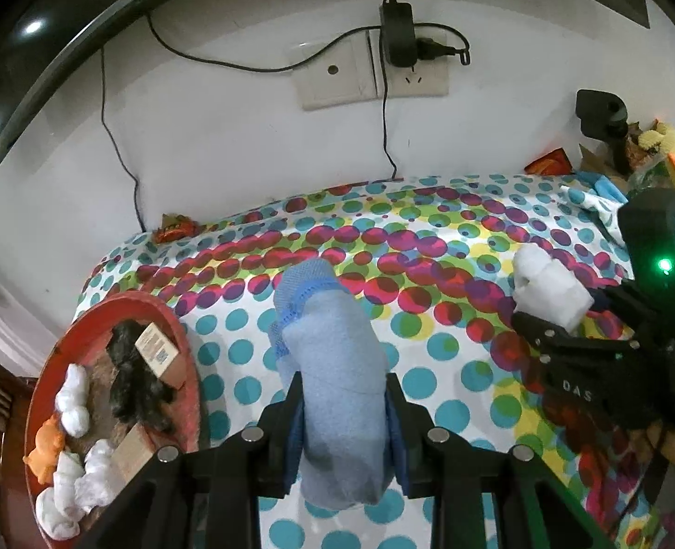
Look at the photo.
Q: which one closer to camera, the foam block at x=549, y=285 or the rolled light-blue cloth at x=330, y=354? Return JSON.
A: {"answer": "rolled light-blue cloth"}
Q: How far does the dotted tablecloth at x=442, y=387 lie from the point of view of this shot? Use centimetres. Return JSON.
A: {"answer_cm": 17.7}
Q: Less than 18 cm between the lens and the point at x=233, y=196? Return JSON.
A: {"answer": false}
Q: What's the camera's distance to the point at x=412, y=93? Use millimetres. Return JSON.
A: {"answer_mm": 273}
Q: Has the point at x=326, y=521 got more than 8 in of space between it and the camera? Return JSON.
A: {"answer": false}
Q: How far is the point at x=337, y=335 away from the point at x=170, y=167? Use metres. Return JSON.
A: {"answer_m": 0.356}
